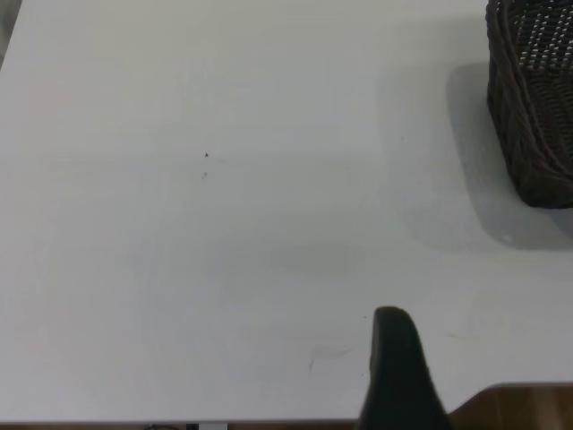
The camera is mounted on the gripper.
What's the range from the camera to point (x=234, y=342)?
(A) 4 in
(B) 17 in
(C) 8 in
B
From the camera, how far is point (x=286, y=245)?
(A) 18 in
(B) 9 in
A
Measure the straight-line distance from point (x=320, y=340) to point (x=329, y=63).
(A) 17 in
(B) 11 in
B
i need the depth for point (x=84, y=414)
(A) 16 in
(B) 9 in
A
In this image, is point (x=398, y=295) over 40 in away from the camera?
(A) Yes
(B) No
B
